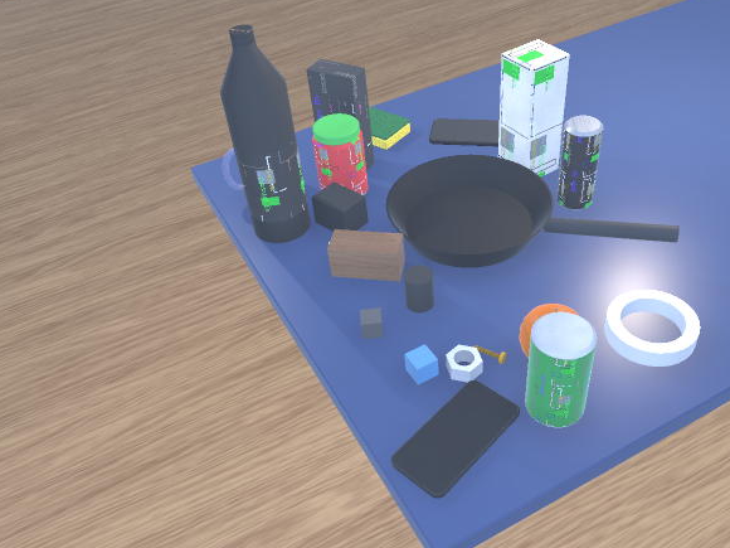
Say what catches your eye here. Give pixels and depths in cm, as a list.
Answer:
- nut (463, 371): 84.8 cm
- cube (422, 364): 84.9 cm
- phone (465, 132): 125.4 cm

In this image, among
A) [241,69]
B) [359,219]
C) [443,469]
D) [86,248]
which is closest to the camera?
[443,469]

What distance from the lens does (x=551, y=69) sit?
103.1 cm

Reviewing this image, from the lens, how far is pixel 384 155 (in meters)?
1.239

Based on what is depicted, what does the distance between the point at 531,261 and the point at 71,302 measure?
1.839m

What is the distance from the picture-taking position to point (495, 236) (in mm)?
1048

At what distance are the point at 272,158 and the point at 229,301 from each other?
55.09 inches

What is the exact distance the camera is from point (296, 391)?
2035 mm

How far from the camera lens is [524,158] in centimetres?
111.1

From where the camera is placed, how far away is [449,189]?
114.2 cm

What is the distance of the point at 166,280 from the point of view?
2441 mm

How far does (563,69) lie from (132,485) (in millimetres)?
1456

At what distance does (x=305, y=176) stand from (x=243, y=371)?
40.60 inches

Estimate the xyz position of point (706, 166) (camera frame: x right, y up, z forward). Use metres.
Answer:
(0.536, 0.168, 1.132)

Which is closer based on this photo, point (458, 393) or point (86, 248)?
point (458, 393)

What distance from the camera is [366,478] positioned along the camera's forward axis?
5.932 feet

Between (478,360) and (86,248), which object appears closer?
(478,360)

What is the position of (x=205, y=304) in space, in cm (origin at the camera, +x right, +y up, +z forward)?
(-50.9, -9.7, 233.6)
